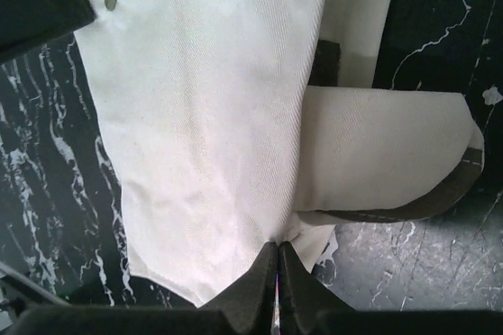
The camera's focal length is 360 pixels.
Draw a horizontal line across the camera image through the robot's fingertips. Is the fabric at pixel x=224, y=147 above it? Yes
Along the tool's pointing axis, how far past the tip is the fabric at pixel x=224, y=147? 3.6 centimeters
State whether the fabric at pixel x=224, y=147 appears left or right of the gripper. Left
